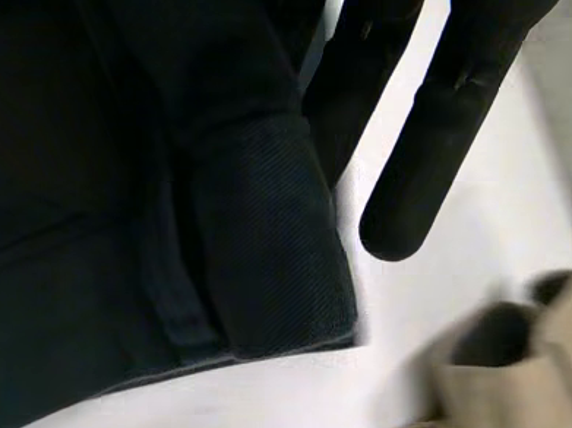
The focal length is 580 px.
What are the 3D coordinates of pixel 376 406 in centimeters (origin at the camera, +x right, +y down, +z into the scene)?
(5.1, 11.0, 33.1)

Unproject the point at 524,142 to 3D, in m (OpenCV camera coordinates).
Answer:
(0.241, -0.072, 0.628)

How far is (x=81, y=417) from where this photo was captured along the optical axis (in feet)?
0.659

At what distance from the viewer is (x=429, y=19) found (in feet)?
1.692

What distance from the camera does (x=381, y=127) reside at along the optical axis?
412 millimetres

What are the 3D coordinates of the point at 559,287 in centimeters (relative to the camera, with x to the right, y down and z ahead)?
(17.9, 4.9, 40.2)

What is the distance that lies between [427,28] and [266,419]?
1.216ft

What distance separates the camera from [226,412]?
0.822 feet

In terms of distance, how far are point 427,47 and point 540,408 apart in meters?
0.308

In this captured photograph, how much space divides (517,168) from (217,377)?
0.440 m

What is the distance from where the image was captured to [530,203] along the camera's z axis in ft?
1.962

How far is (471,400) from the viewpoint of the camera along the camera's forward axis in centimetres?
30.5

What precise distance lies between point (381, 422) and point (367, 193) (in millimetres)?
141

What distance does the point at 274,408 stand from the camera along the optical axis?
0.273 metres

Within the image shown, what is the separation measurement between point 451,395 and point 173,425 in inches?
6.27

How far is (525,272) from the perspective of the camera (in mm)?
543

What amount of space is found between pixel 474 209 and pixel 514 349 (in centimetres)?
11.6

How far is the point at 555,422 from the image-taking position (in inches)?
11.84
